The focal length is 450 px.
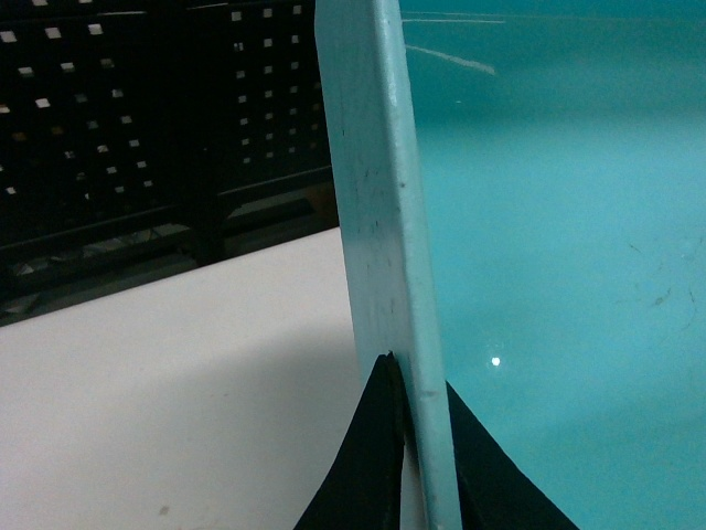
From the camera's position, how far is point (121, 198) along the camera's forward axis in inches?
22.73

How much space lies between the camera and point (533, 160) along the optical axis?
0.590 ft

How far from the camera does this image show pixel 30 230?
0.532 m

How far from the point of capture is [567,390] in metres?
0.176

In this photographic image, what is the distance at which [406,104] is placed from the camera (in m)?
0.061

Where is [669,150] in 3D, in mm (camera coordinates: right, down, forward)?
(135, -55, 196)

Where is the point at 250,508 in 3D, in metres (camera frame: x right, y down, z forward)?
(-0.067, 0.139, 0.264)

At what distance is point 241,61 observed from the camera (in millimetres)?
544

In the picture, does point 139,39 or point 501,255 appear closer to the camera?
point 501,255

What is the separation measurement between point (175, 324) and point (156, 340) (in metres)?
0.023

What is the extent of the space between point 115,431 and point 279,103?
472mm

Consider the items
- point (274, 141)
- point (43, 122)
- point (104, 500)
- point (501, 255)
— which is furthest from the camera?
point (274, 141)

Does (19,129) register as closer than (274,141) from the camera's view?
Yes

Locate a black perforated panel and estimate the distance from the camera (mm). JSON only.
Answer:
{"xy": [132, 120], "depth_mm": 529}

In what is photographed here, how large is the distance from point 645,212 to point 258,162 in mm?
558

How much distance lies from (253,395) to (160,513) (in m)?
0.086

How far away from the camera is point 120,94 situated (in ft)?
1.637

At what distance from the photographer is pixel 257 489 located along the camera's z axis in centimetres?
27.1
